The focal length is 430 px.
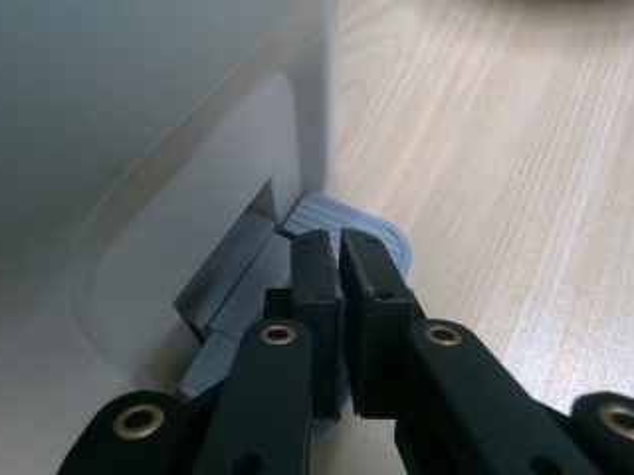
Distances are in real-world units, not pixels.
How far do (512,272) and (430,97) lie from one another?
8.2 centimetres

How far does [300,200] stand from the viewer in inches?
4.76

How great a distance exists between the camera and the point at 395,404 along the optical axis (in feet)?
0.25

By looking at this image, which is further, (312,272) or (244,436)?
(312,272)

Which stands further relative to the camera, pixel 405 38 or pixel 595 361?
pixel 405 38

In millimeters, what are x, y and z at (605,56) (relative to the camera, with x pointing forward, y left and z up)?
(181, -118, 75)

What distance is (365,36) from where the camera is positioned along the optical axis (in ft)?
0.67

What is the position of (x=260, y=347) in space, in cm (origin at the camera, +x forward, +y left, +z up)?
(6.4, 0.9, -1.7)

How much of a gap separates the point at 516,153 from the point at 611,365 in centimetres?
7.6

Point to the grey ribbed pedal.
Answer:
[371, 230]

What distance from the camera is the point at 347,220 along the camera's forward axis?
118mm

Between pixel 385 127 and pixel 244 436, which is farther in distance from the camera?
pixel 385 127

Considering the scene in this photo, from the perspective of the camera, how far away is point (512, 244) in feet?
0.44

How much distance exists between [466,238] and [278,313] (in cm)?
7.8

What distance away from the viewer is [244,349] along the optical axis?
0.06 meters

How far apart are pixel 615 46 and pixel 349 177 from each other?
0.429 ft

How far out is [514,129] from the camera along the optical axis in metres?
0.16

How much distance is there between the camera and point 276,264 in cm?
10.8
